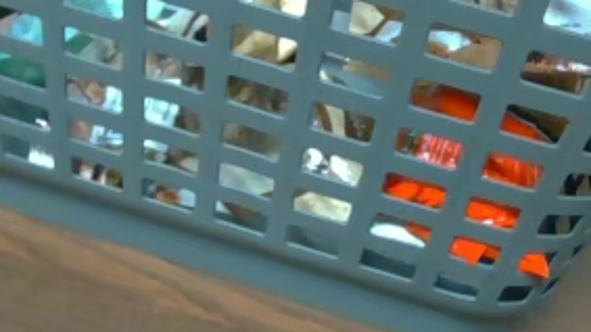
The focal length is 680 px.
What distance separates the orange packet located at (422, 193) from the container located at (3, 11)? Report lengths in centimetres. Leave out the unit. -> 20.4
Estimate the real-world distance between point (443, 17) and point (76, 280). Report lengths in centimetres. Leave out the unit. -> 22.2
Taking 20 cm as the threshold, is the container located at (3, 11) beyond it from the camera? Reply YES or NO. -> YES
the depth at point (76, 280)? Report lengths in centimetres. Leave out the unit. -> 34.5
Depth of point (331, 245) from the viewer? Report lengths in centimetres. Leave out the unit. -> 32.6
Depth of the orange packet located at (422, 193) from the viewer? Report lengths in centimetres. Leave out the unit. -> 29.4
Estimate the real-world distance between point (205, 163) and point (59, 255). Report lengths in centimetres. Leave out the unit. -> 10.5
